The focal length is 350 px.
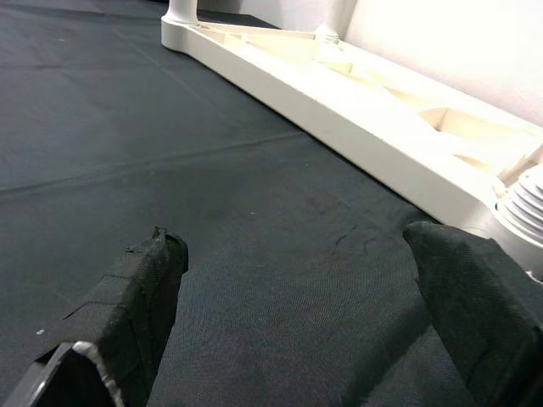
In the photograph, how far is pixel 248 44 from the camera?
0.51m

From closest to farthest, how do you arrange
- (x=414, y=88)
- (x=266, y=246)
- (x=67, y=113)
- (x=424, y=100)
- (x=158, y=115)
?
1. (x=266, y=246)
2. (x=67, y=113)
3. (x=158, y=115)
4. (x=424, y=100)
5. (x=414, y=88)

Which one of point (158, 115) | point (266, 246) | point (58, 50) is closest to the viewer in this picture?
point (266, 246)

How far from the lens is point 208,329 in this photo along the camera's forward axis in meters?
0.17

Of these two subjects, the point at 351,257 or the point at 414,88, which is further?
the point at 414,88

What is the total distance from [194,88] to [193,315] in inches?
12.33

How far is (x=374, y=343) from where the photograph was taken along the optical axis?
0.19 m

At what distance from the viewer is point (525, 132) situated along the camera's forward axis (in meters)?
0.47

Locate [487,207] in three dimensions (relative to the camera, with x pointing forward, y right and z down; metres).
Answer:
(0.266, 0.163, 0.002)

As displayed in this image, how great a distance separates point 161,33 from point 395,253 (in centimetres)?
51.2

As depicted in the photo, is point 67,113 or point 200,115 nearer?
point 67,113

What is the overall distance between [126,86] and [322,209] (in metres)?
0.25

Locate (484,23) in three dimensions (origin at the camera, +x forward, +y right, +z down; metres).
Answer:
(0.577, 0.349, -0.305)

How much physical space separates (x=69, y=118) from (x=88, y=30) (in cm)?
26.9

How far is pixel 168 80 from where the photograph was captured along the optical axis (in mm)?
410

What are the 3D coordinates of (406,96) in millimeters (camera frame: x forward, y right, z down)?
(477, 180, -151)

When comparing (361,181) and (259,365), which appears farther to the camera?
(361,181)

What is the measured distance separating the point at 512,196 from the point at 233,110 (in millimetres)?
280

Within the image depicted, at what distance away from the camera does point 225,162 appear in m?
0.30

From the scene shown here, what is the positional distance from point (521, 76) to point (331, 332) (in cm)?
58.9

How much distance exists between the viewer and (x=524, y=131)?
1.537ft

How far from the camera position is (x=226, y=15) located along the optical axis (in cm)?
78.3

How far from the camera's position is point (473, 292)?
75mm
